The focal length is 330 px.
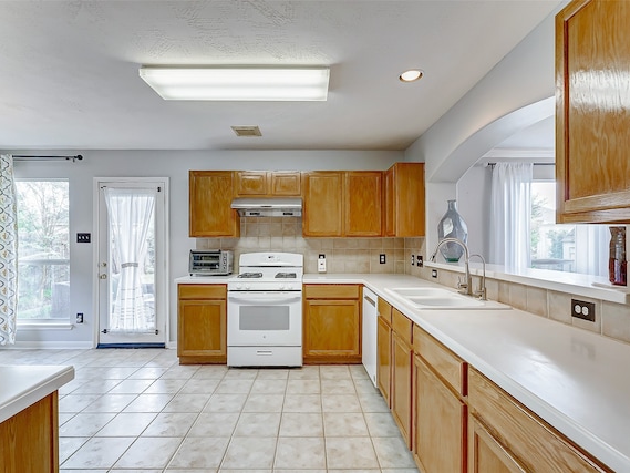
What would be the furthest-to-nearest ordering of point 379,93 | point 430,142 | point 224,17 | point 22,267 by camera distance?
point 22,267 → point 430,142 → point 379,93 → point 224,17

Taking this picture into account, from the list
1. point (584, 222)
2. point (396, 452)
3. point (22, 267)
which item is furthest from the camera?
point (22, 267)

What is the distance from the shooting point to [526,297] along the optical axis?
1.80 m

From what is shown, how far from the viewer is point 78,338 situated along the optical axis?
4007 mm

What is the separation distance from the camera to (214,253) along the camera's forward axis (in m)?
3.69

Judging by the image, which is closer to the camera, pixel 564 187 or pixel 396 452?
pixel 564 187

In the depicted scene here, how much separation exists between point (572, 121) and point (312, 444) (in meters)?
2.17

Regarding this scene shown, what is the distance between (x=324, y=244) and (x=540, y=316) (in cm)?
262

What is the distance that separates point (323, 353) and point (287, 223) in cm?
158

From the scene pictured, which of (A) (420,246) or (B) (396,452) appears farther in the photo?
(A) (420,246)

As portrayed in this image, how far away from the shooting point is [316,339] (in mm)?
3460

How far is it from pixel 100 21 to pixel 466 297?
2.63 m

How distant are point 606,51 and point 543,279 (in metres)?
1.02

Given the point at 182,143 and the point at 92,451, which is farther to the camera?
the point at 182,143

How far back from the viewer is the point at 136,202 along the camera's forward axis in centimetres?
402

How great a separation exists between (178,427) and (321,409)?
104 cm

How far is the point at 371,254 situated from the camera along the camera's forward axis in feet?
13.4

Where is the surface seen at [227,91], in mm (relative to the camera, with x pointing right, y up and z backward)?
(-595, 983, -2229)

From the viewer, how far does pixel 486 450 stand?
1094 millimetres

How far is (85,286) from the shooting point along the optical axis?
402cm

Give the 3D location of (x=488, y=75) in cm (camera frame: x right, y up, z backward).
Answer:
(112, 104, -215)

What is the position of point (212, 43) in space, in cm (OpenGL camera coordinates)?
(-57, 106, -180)

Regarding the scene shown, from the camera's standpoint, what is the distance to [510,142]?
3.95 metres
